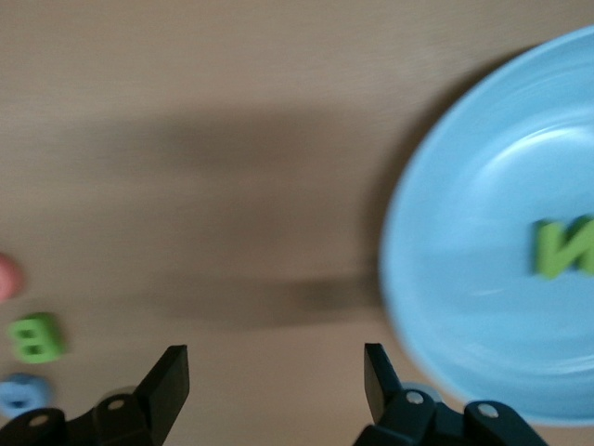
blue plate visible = 1
